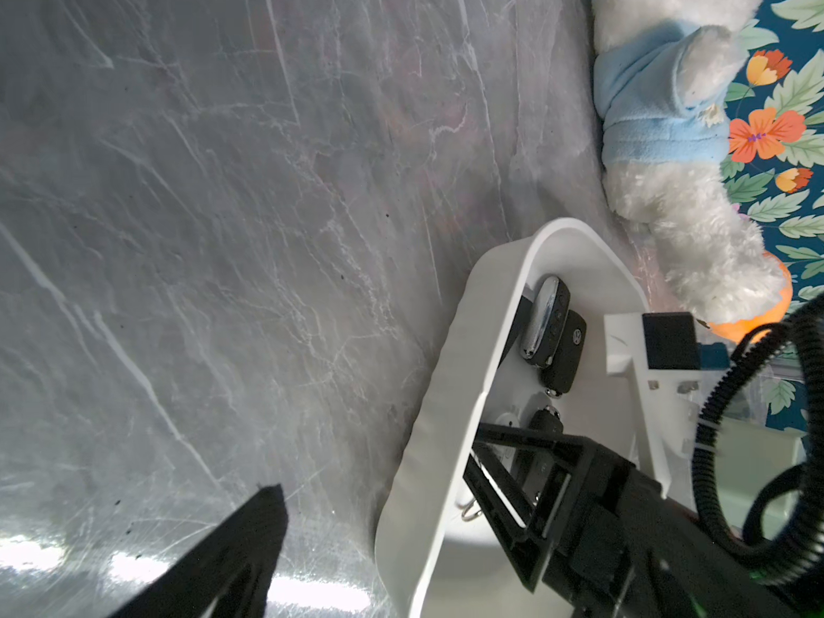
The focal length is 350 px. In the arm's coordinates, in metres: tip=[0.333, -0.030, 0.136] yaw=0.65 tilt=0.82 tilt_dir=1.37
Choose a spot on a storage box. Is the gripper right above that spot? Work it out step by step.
Storage box: pixel (451, 374)
Spot straight below the gripper: (321, 412)
Offset right in the picture: about 0.064 m
Offset up in the picture: about 0.015 m
Picture right, in the arm's axes = (cos(yaw), sin(yaw)) = (cos(0.65), sin(0.65)) = (0.796, 0.605)
Picture up, in the arm's axes = (-sin(yaw), cos(yaw)) = (-0.605, 0.796)
Move = offset right * picture right + offset up * picture up = 0.064 * (0.796, 0.605) + 0.015 * (-0.605, 0.796) = (0.042, 0.051) m
Target = tip + move = (0.333, -0.030) + (0.042, 0.051) = (0.375, 0.021) m
Length of the move = sqrt(0.042^2 + 0.051^2) = 0.066 m
Lined up (within 0.02 m)? 0.066 >= 0.02, so no
